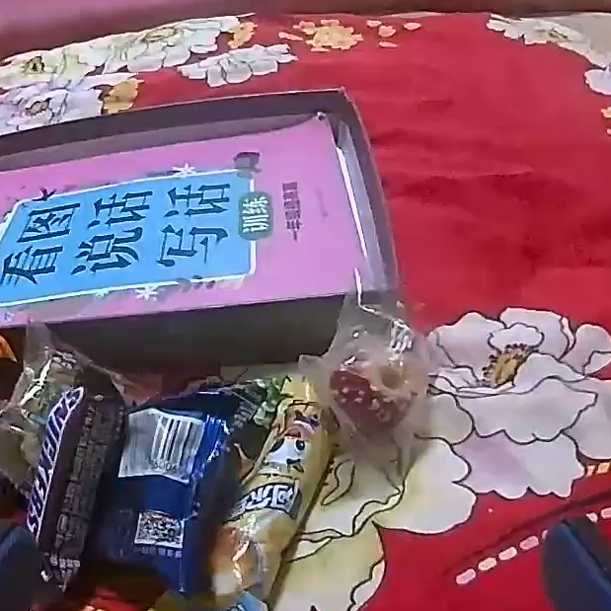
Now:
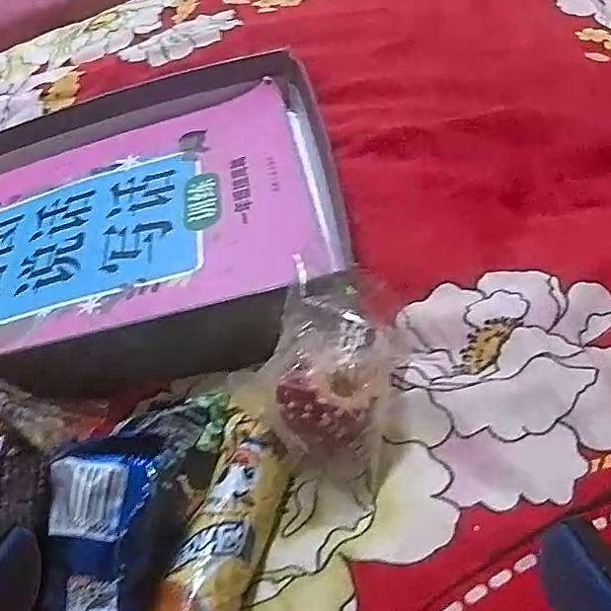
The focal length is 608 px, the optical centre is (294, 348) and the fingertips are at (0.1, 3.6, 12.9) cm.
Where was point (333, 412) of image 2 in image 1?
[381, 399]
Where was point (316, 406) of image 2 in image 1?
[368, 392]
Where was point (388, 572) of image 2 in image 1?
[414, 540]
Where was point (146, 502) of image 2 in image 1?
[217, 455]
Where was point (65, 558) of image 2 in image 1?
[139, 496]
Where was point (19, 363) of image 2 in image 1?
[77, 332]
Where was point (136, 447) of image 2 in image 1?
[214, 406]
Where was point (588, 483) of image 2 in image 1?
[584, 484]
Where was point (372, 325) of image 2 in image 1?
[416, 334]
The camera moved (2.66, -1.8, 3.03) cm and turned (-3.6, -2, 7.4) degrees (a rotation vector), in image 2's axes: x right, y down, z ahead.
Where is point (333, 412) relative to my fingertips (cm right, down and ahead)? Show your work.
Match in image 1: (381, 399)
Lens distortion: small
Corrected for the turn = (381, 399) rotated by (3.6, 2, -7.4) degrees = (406, 348)
Parallax in x = 406 - 333 = 73 px
Pixels from centre = 406 - 294 = 112 px
Depth = (focal length × move right - pixels from centre × move ahead) / parallax = (608 × 2.66 - 112 × 3.03) / 73 = (1617.28 - 339.36) / 73 = 1277.92 / 73 = 17.5 cm
Right of the camera = (x - centre x) × depth / focal length = (333 - 294) × 17.5 / 608 = 1.1 cm
Down from the camera = (y - centre y) × depth / focal length = (412 - 348) × 17.5 / 608 = 1.8 cm
From the fingertips = (right, down, depth) - fingertips = (1.1, 1.8, 17.5) - (0.1, 3.6, 12.9) = (1.0, -1.8, 4.6) cm
Would the fingertips close on that exact spot? no
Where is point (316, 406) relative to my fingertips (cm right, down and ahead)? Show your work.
Match in image 1: (368, 392)
Lens distortion: small
Corrected for the turn = (368, 392) rotated by (3.6, 2, -7.4) degrees = (392, 343)
Parallax in x = 392 - 316 = 76 px
Pixels from centre = 392 - 294 = 98 px
Depth = (focal length × move right - pixels from centre × move ahead) / parallax = (608 × 2.66 - 98 × 3.03) / 76 = (1617.28 - 296.94) / 76 = 1320.34 / 76 = 17.4 cm
Right of the camera = (x - centre x) × depth / focal length = (316 - 294) × 17.4 / 608 = 0.6 cm
Down from the camera = (y - centre y) × depth / focal length = (406 - 348) × 17.4 / 608 = 1.7 cm
From the fingertips = (right, down, depth) - fingertips = (0.6, 1.7, 17.4) - (0.1, 3.6, 12.9) = (0.5, -1.9, 4.5) cm
Would the fingertips close on that exact spot? no
